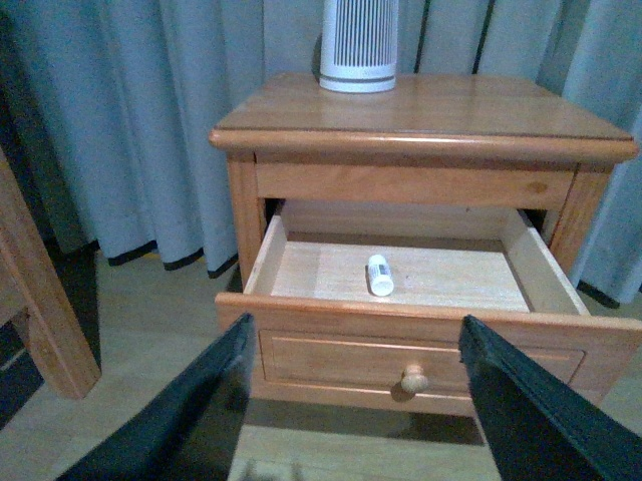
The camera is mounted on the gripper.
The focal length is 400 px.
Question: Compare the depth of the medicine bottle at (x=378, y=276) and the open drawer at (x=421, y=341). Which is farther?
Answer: the medicine bottle

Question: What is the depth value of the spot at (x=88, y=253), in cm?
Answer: 113.5 centimetres

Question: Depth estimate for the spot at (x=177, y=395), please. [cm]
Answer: 7.1 centimetres

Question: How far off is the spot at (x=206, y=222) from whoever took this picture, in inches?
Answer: 36.8 inches

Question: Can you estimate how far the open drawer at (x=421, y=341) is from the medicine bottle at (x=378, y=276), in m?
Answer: 0.158 metres

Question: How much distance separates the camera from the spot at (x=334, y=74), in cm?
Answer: 64.5 centimetres

